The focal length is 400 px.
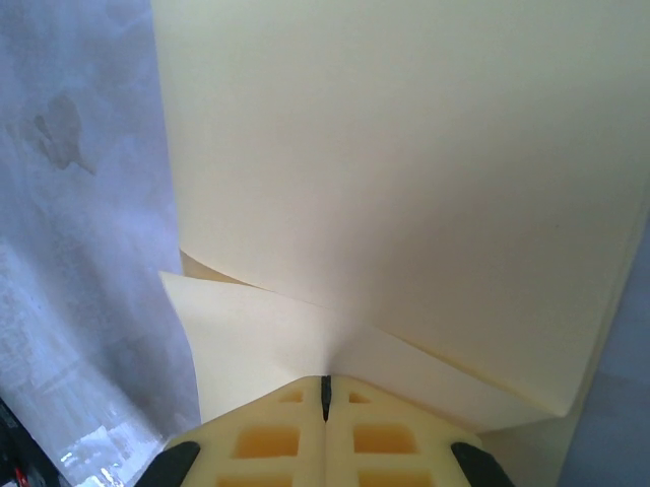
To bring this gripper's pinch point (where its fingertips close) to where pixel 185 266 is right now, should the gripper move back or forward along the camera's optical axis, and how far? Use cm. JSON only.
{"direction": "forward", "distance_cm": 2.7}

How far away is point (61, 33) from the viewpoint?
0.126 m

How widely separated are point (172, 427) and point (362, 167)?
14.3cm

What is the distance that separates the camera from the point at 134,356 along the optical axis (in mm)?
164

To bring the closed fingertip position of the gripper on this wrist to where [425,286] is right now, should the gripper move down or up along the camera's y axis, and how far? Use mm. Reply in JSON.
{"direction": "up", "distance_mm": 28}

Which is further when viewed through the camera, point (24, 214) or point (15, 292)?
point (15, 292)

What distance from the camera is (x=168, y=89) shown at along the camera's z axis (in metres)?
0.102

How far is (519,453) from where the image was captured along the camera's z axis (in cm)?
7.1

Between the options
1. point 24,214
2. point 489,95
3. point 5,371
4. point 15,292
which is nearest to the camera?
point 489,95

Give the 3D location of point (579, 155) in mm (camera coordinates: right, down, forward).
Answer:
(34, -12, 54)

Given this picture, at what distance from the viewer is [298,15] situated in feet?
0.240

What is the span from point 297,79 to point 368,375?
64mm

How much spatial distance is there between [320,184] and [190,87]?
0.044 meters

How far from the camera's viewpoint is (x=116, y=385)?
0.616 feet

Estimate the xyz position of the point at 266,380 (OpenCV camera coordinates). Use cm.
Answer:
(-1.6, 3.7, 11.2)

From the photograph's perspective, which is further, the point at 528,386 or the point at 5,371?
the point at 5,371

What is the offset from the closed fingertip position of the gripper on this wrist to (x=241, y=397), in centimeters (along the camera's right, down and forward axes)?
(-2.6, 1.1, 2.9)

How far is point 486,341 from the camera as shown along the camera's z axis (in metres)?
0.069

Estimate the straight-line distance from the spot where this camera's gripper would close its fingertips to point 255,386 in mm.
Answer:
32

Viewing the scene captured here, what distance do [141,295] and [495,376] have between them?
122mm

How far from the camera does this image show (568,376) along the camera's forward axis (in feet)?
0.205

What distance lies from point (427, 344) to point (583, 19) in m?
0.056

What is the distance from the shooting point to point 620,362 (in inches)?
2.27

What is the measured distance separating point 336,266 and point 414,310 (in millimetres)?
19

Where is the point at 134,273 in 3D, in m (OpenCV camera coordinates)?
(-0.068, 0.009, 0.143)

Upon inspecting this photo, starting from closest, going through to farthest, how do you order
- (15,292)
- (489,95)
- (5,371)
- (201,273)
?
(489,95) → (201,273) → (15,292) → (5,371)

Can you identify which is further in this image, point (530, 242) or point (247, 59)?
point (247, 59)
